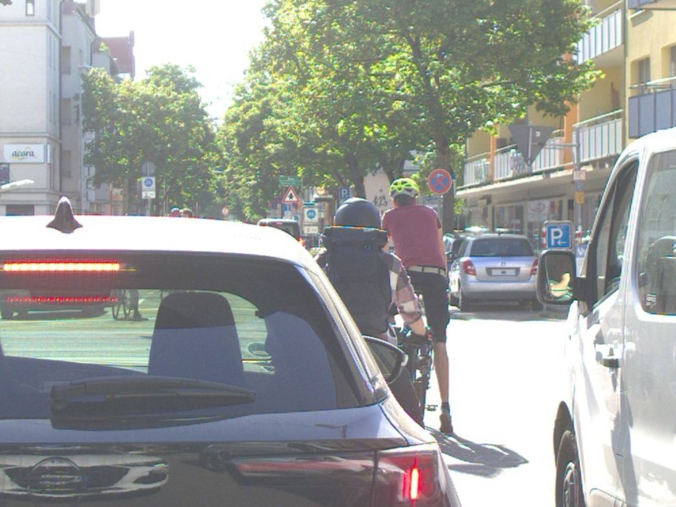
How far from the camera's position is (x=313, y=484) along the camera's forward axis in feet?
15.5

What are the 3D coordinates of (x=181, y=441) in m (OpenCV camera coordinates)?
(-0.31, 0.37, 4.62)

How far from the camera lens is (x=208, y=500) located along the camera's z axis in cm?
468

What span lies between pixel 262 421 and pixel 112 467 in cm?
37

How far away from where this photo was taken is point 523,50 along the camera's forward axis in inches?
2140

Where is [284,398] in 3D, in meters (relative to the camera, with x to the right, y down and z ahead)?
(-0.11, 0.29, 4.73)

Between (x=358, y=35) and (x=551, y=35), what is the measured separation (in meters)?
4.71

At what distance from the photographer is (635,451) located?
9.22 m

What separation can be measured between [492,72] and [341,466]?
162ft

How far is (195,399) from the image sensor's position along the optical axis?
4.77 m

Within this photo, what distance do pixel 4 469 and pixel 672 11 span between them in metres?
53.3

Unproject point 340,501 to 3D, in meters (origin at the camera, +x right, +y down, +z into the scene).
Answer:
(0.00, 0.49, 4.63)

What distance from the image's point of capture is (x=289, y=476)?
4.55 meters

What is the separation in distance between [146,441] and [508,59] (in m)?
52.2

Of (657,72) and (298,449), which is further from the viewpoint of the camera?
(657,72)

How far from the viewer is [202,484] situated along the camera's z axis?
4522 mm

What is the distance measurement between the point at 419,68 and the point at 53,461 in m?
57.2

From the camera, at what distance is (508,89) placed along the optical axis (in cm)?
5934

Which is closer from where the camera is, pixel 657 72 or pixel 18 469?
pixel 18 469

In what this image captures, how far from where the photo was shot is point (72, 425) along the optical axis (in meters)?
4.65
